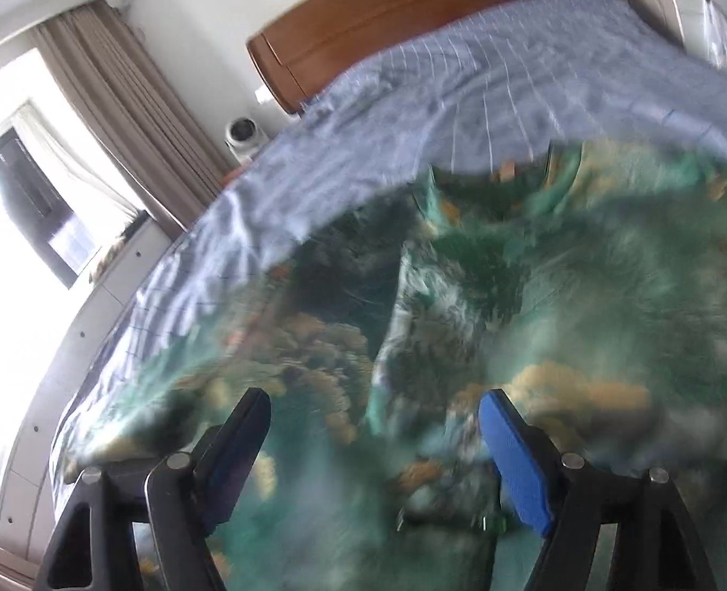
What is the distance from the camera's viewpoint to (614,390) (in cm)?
9.3

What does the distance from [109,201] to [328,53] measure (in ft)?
5.93

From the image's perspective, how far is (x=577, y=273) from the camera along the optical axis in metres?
0.14

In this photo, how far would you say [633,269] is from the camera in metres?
0.12

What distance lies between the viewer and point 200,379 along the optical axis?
0.24 m

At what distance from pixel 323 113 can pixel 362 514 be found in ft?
4.01

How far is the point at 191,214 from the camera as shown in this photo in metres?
1.88

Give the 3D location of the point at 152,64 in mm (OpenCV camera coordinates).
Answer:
(-1491, -1627, 1532)

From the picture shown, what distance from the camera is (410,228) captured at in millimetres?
271

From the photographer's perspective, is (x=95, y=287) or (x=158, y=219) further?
(x=158, y=219)

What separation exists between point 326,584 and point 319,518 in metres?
0.04

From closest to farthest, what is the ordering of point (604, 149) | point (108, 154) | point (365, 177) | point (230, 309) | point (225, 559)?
point (225, 559) < point (604, 149) < point (230, 309) < point (365, 177) < point (108, 154)

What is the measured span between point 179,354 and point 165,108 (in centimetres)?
216.8

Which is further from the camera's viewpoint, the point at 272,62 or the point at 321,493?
the point at 272,62

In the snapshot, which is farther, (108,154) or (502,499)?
(108,154)

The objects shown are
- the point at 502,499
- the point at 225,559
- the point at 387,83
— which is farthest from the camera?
the point at 387,83

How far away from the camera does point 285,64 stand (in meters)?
1.42

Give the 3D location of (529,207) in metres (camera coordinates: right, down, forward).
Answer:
(0.129, -0.070, 0.229)

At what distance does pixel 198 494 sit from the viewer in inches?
2.39

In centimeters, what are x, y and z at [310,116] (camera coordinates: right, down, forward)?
(-20.4, -67.5, 111.1)

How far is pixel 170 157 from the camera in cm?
174.3

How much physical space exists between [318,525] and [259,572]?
0.05 m

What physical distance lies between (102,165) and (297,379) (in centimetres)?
244.9
